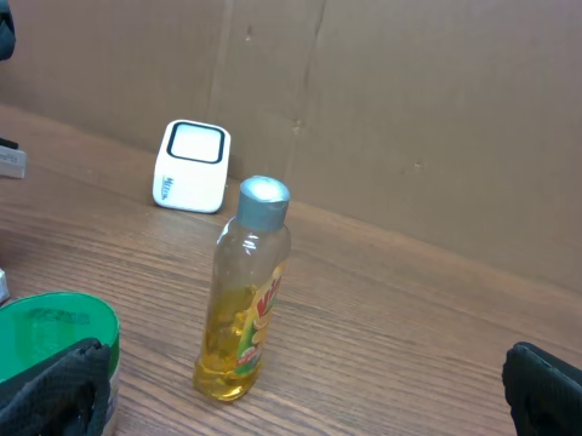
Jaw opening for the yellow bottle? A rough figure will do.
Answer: 0.04 metres
